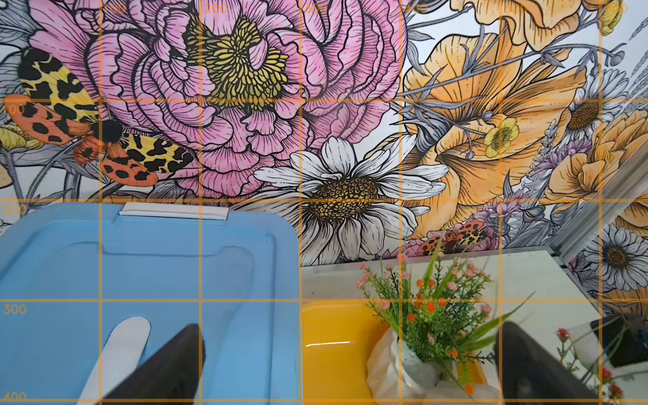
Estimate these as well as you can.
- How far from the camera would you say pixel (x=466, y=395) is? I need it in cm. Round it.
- 31cm
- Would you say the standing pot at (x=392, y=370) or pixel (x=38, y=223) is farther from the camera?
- the standing pot at (x=392, y=370)
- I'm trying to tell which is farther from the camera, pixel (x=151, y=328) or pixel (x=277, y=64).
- pixel (x=277, y=64)
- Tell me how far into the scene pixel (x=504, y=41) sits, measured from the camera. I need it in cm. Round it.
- 32cm
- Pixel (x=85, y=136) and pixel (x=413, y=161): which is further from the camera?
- pixel (x=413, y=161)
